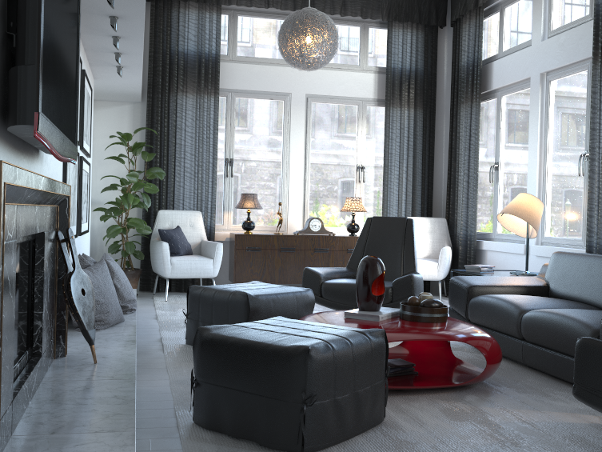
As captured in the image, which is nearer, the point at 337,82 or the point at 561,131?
the point at 561,131

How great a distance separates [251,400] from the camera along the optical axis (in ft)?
8.18

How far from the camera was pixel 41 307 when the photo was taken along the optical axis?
269 cm

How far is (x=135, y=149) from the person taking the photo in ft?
21.2

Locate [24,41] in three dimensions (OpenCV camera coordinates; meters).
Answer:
(-0.72, -0.48, 1.83)

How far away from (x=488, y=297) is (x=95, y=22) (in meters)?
2.81

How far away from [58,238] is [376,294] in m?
1.60

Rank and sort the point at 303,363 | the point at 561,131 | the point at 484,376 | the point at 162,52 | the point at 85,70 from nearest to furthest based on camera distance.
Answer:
the point at 303,363, the point at 484,376, the point at 85,70, the point at 561,131, the point at 162,52

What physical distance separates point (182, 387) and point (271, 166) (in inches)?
172

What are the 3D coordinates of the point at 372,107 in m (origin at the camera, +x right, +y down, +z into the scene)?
(0.77, -1.28, 7.66)

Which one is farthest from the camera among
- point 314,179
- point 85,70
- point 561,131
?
point 314,179

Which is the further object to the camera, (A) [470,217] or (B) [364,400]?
(A) [470,217]

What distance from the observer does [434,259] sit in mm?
7209

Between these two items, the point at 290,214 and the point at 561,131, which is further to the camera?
the point at 290,214

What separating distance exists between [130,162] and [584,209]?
4237 millimetres

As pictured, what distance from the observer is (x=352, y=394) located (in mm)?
2596

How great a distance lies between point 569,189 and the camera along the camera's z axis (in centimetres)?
574

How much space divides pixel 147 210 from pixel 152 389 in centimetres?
358

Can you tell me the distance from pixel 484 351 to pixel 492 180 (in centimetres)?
383

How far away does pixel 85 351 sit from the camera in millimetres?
3293

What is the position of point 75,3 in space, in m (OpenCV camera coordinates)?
(-0.88, -0.86, 2.75)

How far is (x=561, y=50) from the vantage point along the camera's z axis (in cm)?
579

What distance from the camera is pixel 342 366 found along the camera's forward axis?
99.5 inches
